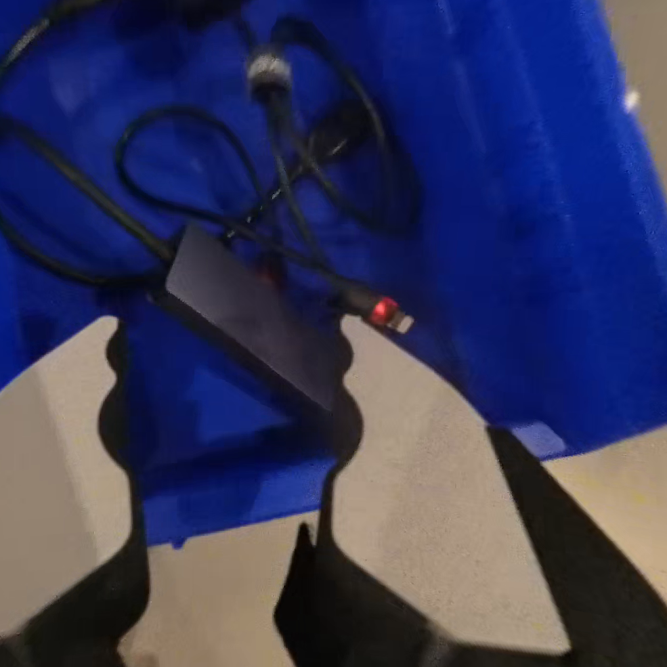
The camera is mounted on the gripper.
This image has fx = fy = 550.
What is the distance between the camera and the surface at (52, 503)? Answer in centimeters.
7.0 cm, roughly.
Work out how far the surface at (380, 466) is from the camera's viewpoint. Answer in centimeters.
Roughly 8.7 cm.
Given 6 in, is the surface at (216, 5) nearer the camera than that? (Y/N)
N
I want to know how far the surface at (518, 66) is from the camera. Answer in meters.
0.186 m.
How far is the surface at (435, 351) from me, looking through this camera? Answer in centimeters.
I'd estimate 24.4 cm.
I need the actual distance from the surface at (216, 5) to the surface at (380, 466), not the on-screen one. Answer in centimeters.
approx 20.0 cm
